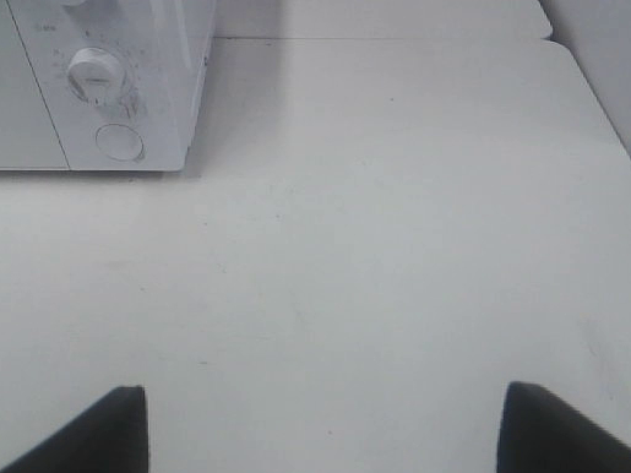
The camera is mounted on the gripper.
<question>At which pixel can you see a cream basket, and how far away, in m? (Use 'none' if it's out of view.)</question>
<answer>none</answer>
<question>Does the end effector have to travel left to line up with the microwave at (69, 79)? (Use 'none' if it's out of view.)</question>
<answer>yes</answer>
